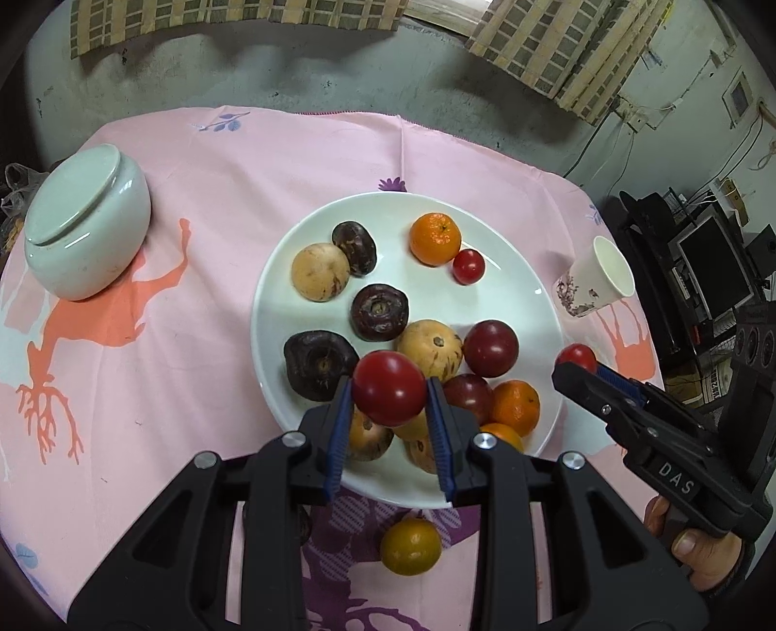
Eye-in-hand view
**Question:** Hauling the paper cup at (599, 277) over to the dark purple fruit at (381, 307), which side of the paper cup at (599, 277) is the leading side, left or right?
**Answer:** Left.

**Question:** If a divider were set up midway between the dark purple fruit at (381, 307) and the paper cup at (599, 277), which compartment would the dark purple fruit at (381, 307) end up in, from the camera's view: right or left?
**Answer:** Left.

